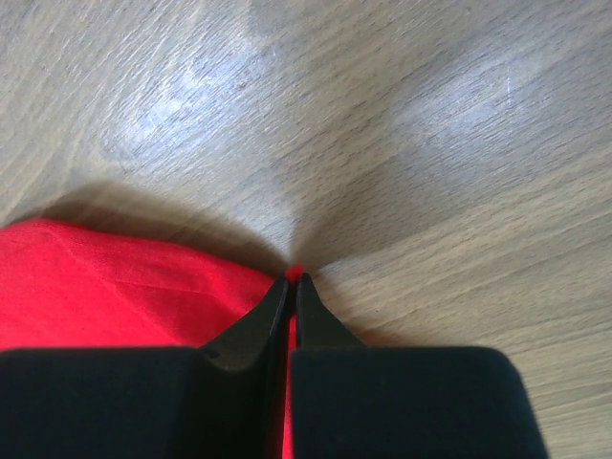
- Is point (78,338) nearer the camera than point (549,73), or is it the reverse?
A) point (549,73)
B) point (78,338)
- A) point (549,73)
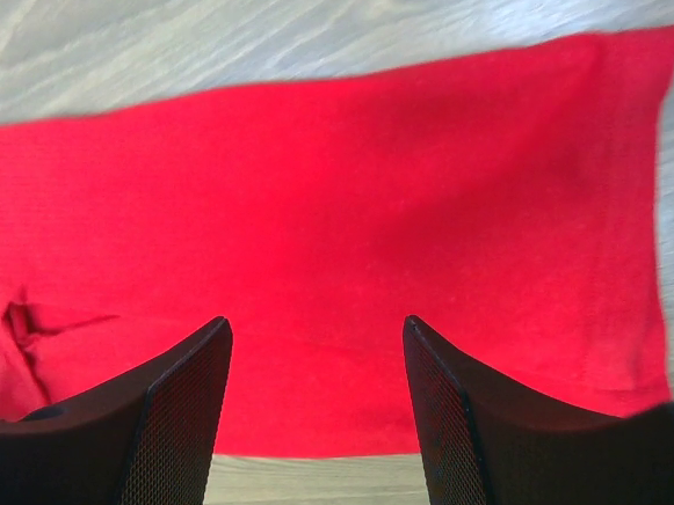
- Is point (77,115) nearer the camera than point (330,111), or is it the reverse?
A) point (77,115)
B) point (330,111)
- B) point (330,111)
